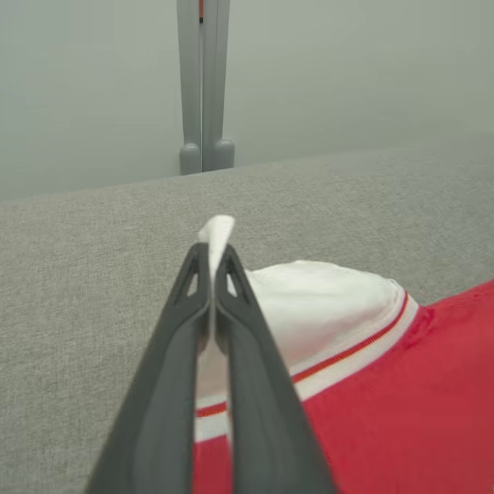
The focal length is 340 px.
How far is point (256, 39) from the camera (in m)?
0.513
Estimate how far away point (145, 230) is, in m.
0.252
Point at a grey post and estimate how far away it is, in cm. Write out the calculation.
Position in the image: (209, 83)
Endpoints: (180, 87), (224, 86)
Size in the image = √((224 − 180)² + (87 − 86)²) = 44 px
Physical size ≈ 7.3 cm
Depth = focal length × physical size ÷ size in the image = 340 × 7.3 ÷ 44 = 56.4 cm
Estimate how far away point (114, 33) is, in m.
0.463
